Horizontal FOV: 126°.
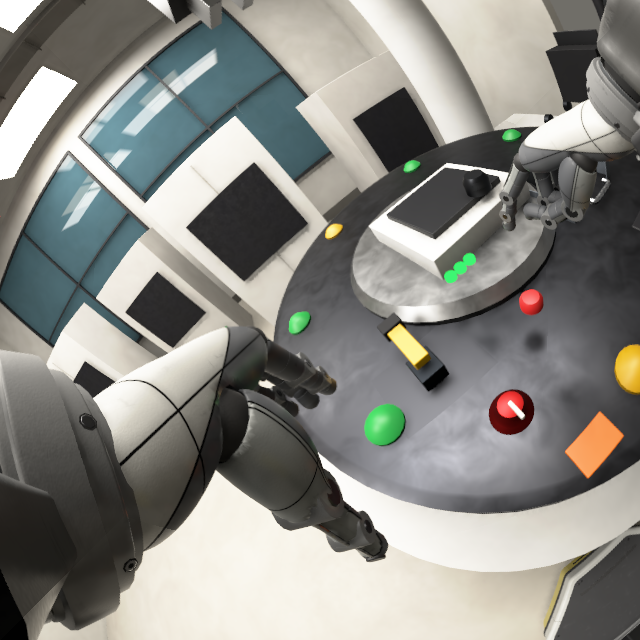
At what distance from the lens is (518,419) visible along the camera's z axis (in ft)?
0.946

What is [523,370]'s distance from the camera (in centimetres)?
33.5

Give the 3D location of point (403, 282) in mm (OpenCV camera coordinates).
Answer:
(166, -74, 556)

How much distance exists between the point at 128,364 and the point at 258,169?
2120mm

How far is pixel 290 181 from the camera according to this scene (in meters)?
1.794

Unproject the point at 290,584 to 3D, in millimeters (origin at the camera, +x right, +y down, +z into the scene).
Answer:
(-154, 1380, 1062)

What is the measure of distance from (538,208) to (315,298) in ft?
2.035

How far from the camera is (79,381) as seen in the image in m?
2.044

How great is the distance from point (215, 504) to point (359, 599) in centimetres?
129.3

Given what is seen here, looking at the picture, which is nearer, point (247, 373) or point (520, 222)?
point (247, 373)

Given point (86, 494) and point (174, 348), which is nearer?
point (86, 494)

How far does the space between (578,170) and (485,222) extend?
0.364m

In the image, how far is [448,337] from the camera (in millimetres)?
453

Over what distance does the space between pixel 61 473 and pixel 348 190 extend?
3.710 metres

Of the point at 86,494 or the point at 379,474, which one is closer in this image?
the point at 86,494

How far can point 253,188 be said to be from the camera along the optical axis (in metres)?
1.731

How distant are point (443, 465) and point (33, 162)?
4387mm

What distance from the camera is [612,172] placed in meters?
0.355

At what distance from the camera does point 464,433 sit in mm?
342

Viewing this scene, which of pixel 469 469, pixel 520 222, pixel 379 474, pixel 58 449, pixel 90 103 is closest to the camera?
pixel 58 449

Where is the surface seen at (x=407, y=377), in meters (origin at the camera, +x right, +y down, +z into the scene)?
(0.145, 0.095, 0.459)

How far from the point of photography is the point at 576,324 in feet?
1.011

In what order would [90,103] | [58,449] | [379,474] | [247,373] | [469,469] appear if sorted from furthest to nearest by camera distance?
1. [90,103]
2. [379,474]
3. [469,469]
4. [247,373]
5. [58,449]
